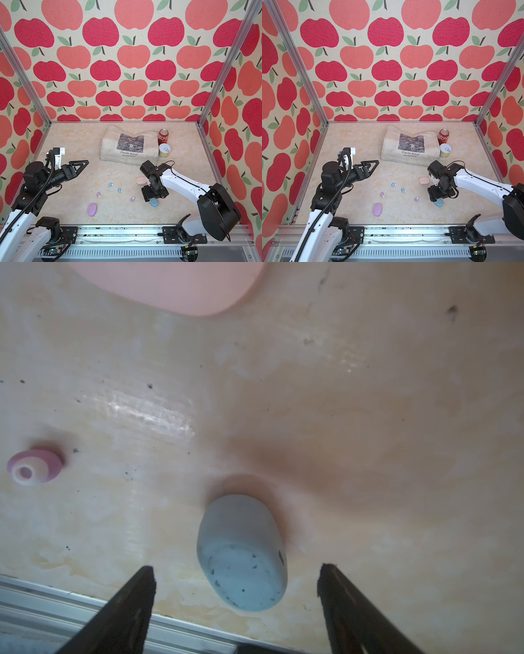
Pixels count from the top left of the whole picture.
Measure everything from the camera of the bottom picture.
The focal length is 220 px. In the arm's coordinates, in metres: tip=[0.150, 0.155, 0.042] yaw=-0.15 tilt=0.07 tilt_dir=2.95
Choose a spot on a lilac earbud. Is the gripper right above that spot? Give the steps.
Lilac earbud: pixel (34, 467)
Where the gripper would land: (237, 565)
Gap right in the picture ≈ -0.091 m
Gap up in the picture ≈ 0.039 m
Picture right, in the arm's axes = (cos(yaw), sin(yaw)) = (cos(-0.15), sin(-0.15)) = (0.989, -0.149)
Picture up, in the arm's axes = (-sin(yaw), cos(yaw)) = (0.149, 0.989)
Move = gap right × picture right + gap up × picture up = -0.091 × (0.989, -0.149) + 0.039 × (0.149, 0.989) = (-0.084, 0.052) m
New position = tip + move = (0.150, 0.155) + (-0.084, 0.052) = (0.066, 0.207) m
Distance to move = √((-0.084)² + 0.052²) = 0.099 m
Lined up (within 0.02 m)? 0.099 ≥ 0.02, so no
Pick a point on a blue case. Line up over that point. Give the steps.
Blue case: pixel (242, 553)
Where the gripper would land: (237, 565)
Gap right in the picture ≈ 0.002 m
Gap up in the picture ≈ 0.007 m
Picture right, in the arm's axes = (cos(yaw), sin(yaw)) = (cos(-0.15), sin(-0.15)) = (0.989, -0.149)
Picture up, in the arm's axes = (-sin(yaw), cos(yaw)) = (0.149, 0.989)
Move = gap right × picture right + gap up × picture up = 0.002 × (0.989, -0.149) + 0.007 × (0.149, 0.989) = (0.003, 0.007) m
New position = tip + move = (0.150, 0.155) + (0.003, 0.007) = (0.153, 0.162) m
Distance to move = √(0.003² + 0.007²) = 0.008 m
Lined up before the move (within 0.02 m)? 0.008 < 0.02, so yes
